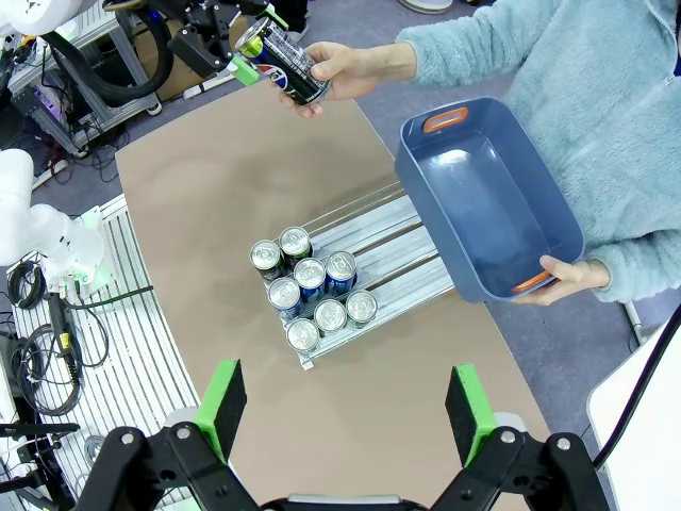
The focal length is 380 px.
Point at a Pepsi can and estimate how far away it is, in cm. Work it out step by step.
Location: (342, 266)
Opposite edges: (327, 274), (356, 271)
Size in the image = sqrt((356 - 327)^2 + (274 - 271)^2) = 29 px
Actual size ≈ 4.6 cm
Distance = focal length * actual size / size in the image = 380 * 4.6 / 29 = 60.3 cm
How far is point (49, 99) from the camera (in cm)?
159.2
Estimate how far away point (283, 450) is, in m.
0.667
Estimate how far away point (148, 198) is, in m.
0.799
